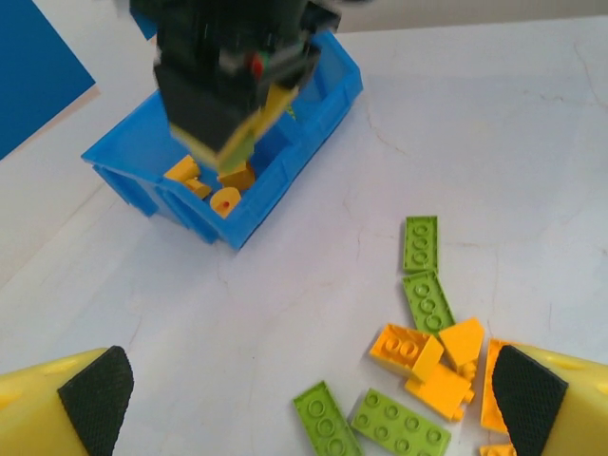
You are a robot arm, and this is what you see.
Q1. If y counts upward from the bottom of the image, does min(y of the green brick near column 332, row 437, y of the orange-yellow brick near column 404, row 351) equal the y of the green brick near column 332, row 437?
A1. Yes.

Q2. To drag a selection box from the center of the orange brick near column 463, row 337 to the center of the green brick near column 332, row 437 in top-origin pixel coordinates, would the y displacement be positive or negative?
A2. Positive.

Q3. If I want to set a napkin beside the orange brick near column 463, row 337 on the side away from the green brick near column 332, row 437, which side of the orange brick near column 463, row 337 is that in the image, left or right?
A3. Right.

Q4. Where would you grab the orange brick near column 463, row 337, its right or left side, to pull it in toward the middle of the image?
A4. Left.

